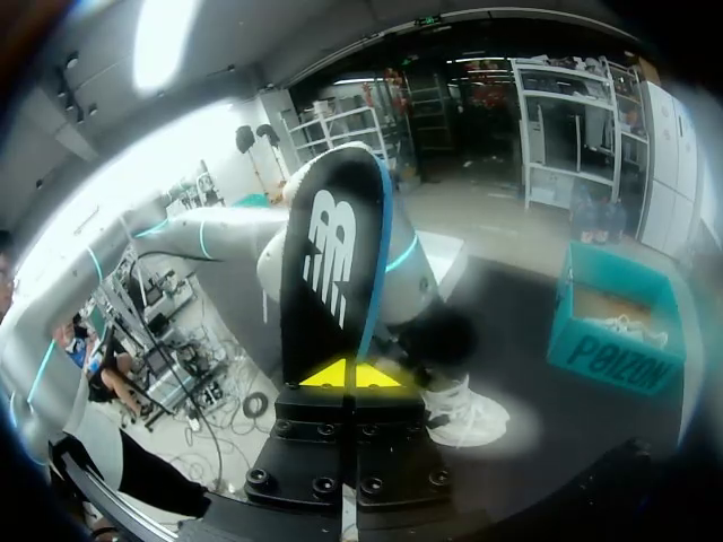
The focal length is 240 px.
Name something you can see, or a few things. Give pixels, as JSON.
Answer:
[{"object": "insole", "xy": [334, 264]}]

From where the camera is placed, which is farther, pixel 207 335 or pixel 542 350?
pixel 207 335

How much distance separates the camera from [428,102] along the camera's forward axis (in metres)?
3.964

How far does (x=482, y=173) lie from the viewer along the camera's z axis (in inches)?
134.41

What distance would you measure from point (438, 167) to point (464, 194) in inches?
60.43

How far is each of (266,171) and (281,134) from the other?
2.901 ft

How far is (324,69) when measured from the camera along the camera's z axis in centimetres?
347.0

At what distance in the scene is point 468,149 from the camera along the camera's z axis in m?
3.822

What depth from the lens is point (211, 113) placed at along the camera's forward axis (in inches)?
121.53

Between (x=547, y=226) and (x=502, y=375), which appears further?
(x=547, y=226)

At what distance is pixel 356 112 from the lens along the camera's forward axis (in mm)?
2971

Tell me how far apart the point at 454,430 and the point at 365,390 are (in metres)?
0.359

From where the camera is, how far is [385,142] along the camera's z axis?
309.3 centimetres

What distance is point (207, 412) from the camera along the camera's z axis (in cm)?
129.2

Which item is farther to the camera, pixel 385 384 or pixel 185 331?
pixel 185 331

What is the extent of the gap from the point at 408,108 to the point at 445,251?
333.6cm

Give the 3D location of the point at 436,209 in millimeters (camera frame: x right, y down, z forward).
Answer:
(1024, -781, 2765)

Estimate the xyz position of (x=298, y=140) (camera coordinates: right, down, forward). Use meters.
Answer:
(-1.196, -2.857, 4.511)
